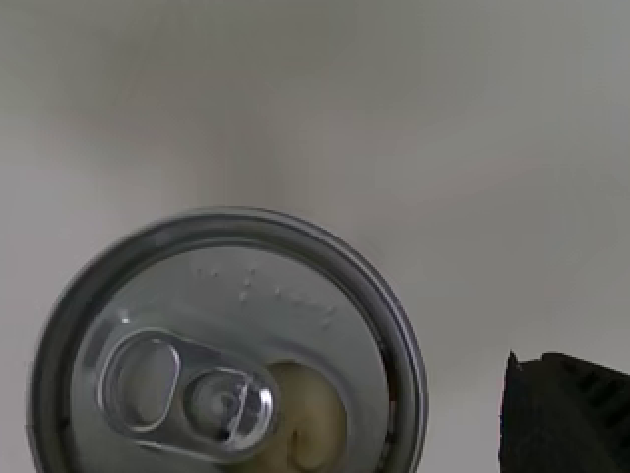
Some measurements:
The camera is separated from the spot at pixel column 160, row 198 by 10 inches.
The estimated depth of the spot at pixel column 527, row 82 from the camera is 11 inches.
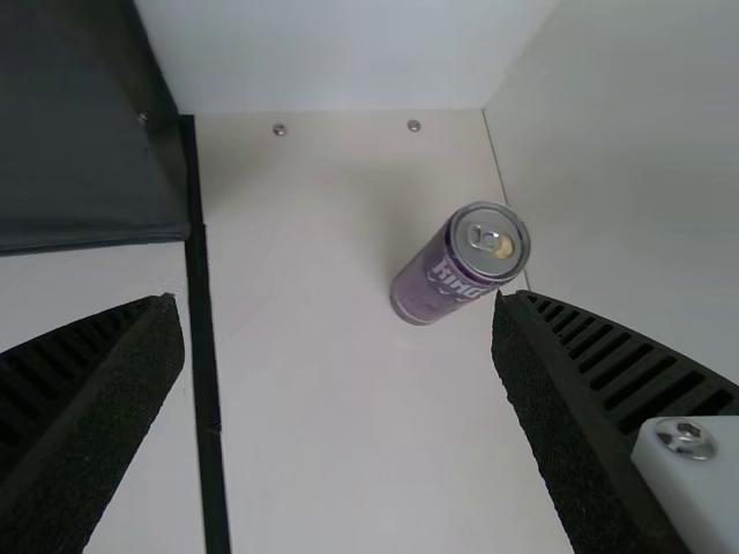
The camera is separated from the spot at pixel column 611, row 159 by 13 inches.
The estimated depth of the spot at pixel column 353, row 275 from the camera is 16 inches.
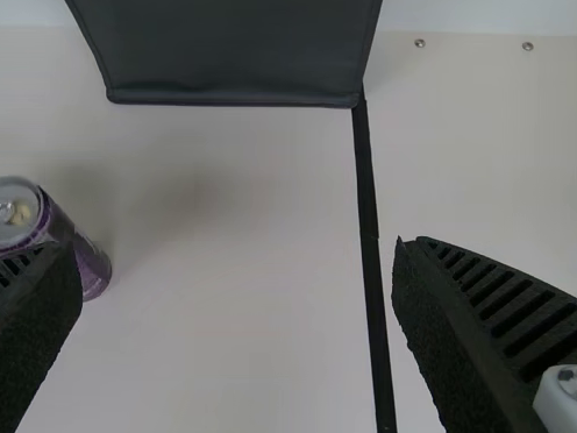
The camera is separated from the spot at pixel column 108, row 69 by 20 inches.
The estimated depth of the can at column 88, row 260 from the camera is 15 inches.
